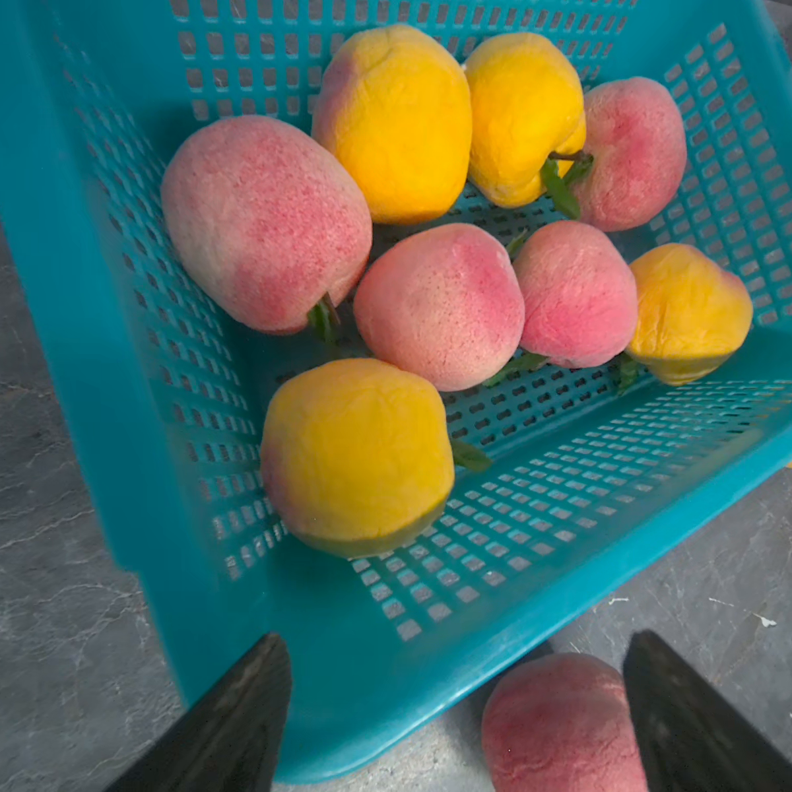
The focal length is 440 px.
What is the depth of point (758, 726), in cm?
29.3
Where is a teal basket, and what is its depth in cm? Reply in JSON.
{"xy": [765, 199], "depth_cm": 26.6}
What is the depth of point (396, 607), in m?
0.14
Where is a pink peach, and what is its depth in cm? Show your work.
Pixel: (268, 218)
Endpoints: (192, 278), (336, 160)
Apparent size = √((336 − 192)² + (278 − 160)²) = 186 px
Real size ≈ 6.5 cm
Depth = focal length × real size ÷ apparent size = 440 × 6.5 ÷ 186 = 15.4 cm
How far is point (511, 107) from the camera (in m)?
0.22
